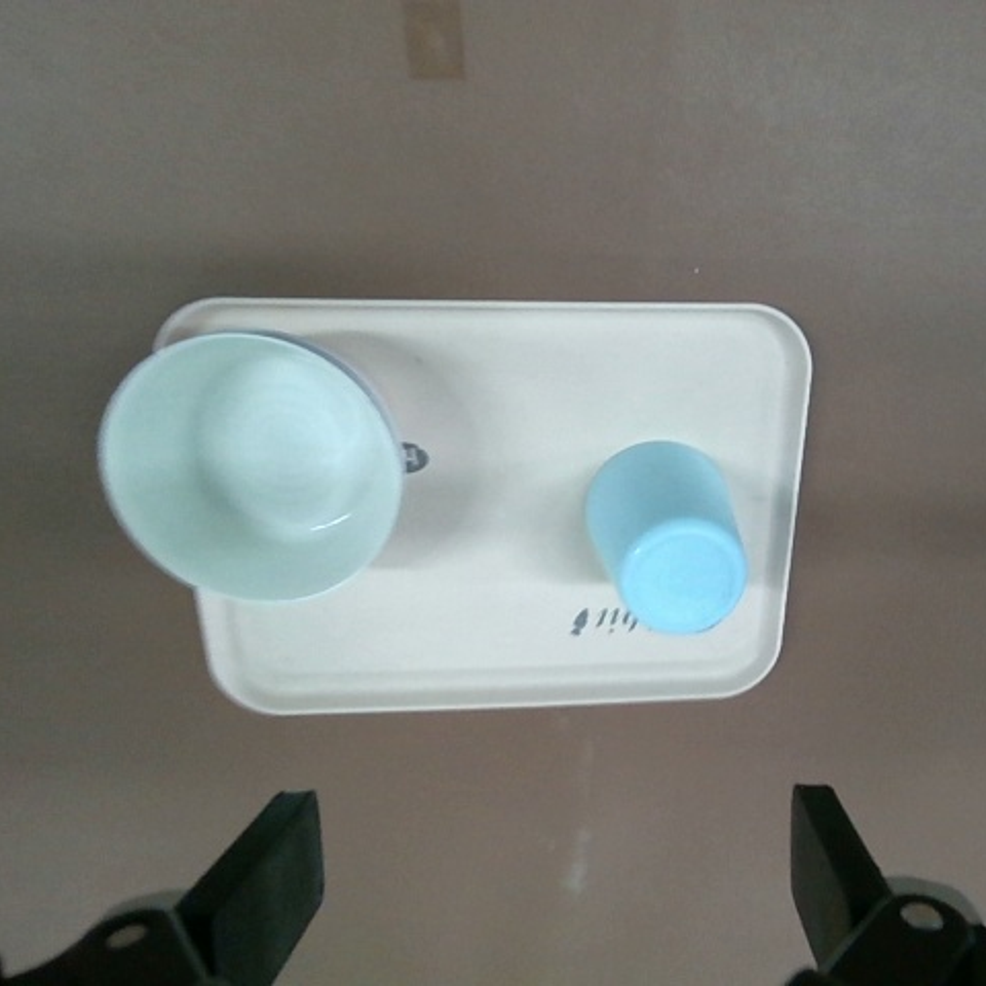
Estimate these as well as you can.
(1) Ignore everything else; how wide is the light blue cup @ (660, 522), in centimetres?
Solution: 6.0cm
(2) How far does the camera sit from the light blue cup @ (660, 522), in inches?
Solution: 13.1in
